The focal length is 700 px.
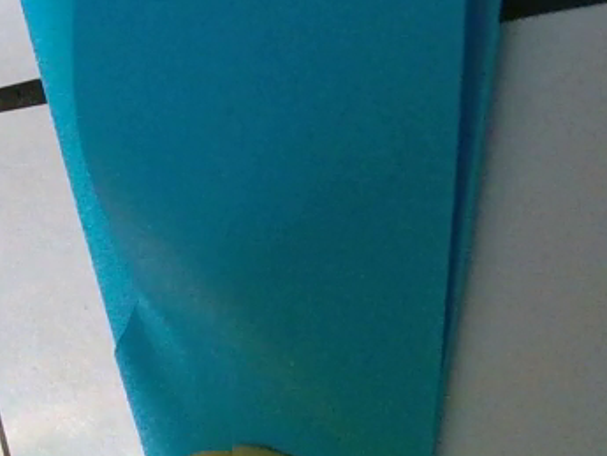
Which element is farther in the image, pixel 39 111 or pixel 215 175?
pixel 39 111

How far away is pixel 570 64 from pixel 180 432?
0.233 ft

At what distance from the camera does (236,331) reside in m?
0.08

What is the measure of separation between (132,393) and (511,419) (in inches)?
2.33

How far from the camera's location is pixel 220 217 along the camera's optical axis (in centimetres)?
8.0

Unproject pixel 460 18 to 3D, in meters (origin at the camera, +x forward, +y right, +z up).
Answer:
(0.057, 0.012, 0.017)

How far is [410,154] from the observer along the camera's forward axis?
0.207 ft

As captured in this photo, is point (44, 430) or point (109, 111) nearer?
point (109, 111)

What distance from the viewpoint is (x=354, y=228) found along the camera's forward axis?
0.227 ft

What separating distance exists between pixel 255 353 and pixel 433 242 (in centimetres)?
2.9

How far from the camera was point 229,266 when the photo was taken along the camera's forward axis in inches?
3.20

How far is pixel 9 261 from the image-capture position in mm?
127

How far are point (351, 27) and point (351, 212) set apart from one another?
0.02 m

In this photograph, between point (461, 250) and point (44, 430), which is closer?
point (461, 250)

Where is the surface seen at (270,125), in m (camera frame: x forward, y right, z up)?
(0.072, -0.004, 0.010)

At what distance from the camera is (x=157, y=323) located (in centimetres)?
9.4

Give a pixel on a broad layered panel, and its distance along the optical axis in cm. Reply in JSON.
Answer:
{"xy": [289, 136], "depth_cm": 7.0}

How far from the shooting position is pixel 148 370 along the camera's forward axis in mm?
99
